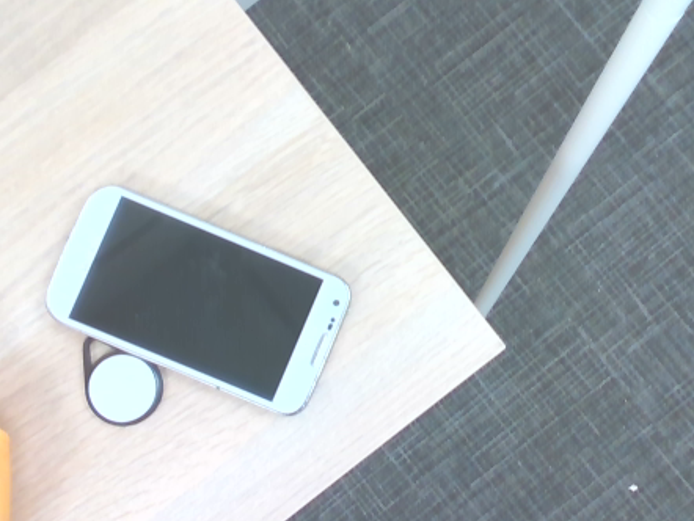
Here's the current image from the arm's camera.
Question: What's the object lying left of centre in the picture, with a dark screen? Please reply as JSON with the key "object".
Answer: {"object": "smartphone"}

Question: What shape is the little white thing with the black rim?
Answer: Round, like a disc

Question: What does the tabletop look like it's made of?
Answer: Light wood or wood-effect laminate

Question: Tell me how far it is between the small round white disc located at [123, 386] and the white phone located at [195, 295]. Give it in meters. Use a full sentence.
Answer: From the small round white disc located at [123, 386] to the white phone located at [195, 295] it is 0.053 meters.

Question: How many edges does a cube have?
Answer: Twelve edges

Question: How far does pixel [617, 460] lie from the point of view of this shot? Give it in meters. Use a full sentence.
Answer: From the lens, pixel [617, 460] is about 1.104 meters away.

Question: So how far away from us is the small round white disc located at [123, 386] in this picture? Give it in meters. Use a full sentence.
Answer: The camera depth at the small round white disc located at [123, 386] is 0.433 meters.

